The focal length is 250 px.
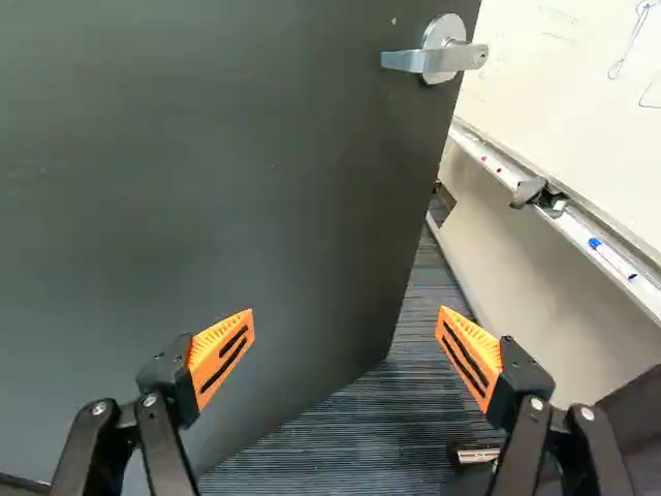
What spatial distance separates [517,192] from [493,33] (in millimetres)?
713

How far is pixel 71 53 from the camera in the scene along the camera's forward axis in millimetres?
174

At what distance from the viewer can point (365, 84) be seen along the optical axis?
31.0 cm

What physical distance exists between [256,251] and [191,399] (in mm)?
273

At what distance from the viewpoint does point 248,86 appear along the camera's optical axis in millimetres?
248

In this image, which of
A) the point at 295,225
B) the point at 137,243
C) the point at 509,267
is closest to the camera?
the point at 137,243

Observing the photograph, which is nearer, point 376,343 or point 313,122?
point 313,122

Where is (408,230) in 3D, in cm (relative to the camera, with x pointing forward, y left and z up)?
(55.8, -15.9, 6.2)

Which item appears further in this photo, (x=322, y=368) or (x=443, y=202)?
(x=443, y=202)

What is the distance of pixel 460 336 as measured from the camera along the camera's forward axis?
5.84 inches

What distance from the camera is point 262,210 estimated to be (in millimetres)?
339

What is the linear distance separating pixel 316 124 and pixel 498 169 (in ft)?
2.600

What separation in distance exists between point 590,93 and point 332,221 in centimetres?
71.6

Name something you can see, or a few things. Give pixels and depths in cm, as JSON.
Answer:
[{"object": "silver lever handle", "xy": [444, 59], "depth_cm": 28.7}]

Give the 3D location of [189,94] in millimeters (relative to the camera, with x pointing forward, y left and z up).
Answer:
(228, 141, 155)

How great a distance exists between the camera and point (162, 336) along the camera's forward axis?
37.0cm

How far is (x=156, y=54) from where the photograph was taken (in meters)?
0.200

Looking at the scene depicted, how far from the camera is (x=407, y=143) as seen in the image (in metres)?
0.405
